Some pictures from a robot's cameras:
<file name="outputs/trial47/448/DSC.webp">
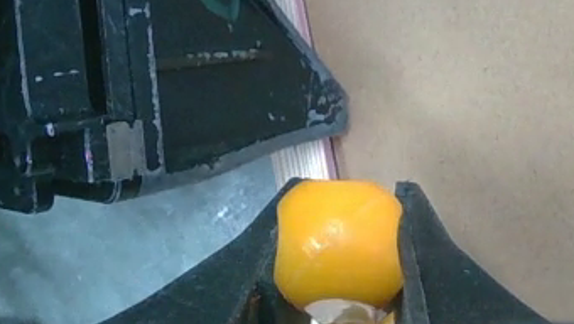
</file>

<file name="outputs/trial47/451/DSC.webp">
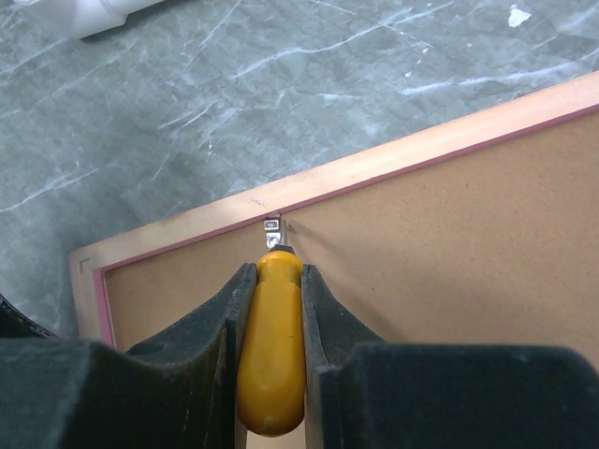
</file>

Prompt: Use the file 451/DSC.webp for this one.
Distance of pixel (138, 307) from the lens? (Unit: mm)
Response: Pixel (138, 307) has a depth from the camera of 228 mm.

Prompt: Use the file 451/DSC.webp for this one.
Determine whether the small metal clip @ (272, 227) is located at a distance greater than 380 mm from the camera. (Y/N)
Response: N

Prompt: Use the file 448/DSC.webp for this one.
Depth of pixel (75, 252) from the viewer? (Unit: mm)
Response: Pixel (75, 252) has a depth from the camera of 243 mm.

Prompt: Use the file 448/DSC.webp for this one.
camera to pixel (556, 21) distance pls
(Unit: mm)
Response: As far as I can tell, pixel (556, 21) is 193 mm from the camera.

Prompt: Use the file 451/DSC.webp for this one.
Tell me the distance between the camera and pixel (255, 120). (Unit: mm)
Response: Measured from the camera, pixel (255, 120) is 239 mm away.

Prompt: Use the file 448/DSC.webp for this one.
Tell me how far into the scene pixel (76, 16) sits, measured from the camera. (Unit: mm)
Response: Measured from the camera, pixel (76, 16) is 120 mm away.

